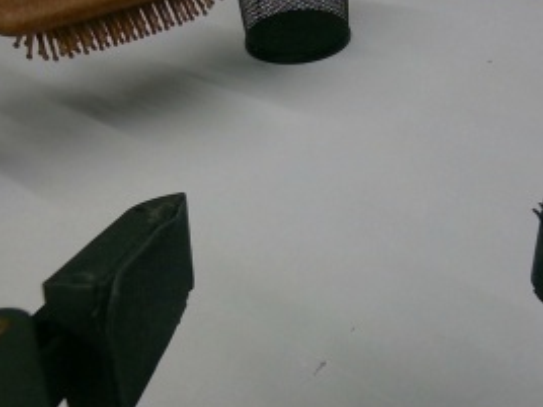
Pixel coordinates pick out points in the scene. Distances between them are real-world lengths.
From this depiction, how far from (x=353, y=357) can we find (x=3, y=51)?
0.392 metres

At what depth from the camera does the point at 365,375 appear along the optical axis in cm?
15.4

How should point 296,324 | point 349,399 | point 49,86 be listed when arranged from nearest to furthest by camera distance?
point 349,399, point 296,324, point 49,86

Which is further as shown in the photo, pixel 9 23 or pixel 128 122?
pixel 128 122

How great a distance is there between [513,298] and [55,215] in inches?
8.62

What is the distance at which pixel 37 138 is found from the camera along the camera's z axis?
29.2 cm

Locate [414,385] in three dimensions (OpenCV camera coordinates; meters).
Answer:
(0.050, 0.063, 0.149)

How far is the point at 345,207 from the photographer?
0.211m

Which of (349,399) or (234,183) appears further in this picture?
(234,183)

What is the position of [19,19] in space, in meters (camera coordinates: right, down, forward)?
(-0.132, -0.097, 0.245)

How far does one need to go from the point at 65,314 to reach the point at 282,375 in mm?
110

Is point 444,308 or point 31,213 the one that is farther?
point 31,213

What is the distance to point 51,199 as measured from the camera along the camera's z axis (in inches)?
9.76

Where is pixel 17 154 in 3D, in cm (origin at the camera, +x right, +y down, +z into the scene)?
(-15.1, -3.0, 28.2)

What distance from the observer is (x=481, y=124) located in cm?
23.9

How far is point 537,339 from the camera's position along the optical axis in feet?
0.496

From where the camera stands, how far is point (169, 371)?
0.169m

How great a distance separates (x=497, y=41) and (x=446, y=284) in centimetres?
21.9

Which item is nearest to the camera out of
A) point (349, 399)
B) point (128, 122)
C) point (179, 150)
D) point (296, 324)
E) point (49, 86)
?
point (349, 399)

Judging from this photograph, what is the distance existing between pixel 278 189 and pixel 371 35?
0.179 metres

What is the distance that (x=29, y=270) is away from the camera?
215mm

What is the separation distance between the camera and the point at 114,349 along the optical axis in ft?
0.220

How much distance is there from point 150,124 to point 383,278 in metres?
0.181
